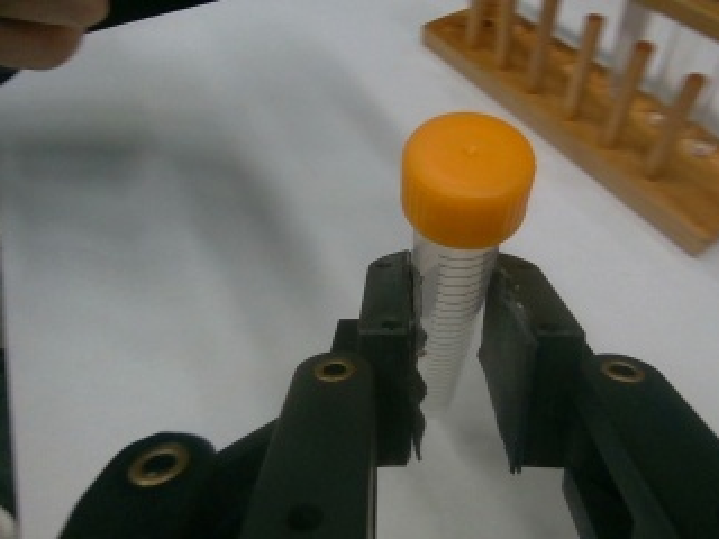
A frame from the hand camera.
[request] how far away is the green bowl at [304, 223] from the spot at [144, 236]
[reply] No green bowl visible
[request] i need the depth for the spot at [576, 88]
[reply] 25.6cm
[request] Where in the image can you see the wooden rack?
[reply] [648, 169]
